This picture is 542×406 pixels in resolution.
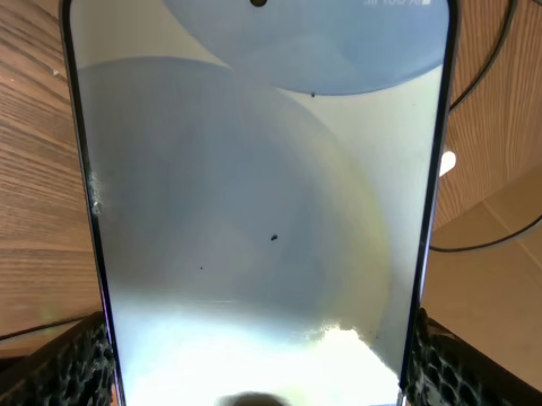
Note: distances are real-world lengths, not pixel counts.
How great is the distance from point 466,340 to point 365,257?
28.85 inches

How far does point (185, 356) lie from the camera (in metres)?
0.088

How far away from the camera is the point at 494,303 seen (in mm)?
672

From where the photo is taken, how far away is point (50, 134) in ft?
0.646

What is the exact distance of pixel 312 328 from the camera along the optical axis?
86 mm

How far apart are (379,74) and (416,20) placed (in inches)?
0.43

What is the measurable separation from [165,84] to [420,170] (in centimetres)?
5.3

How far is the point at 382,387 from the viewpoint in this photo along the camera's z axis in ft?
0.297

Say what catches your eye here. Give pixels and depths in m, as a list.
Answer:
- phone (258, 193): 0.076 m

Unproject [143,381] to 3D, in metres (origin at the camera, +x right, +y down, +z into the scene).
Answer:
(-0.032, 0.045, 0.091)

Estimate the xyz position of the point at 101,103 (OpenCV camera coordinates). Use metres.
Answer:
(-0.033, -0.020, 0.072)

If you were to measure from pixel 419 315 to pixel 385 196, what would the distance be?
32 millimetres

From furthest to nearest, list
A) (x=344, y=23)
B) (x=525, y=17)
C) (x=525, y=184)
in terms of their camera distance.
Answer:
(x=525, y=184), (x=525, y=17), (x=344, y=23)

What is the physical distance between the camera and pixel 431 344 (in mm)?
81

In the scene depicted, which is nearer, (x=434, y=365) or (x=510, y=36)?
(x=434, y=365)

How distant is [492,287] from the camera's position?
0.680 meters

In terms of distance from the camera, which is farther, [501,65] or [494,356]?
[494,356]

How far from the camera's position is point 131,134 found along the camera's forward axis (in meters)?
0.073
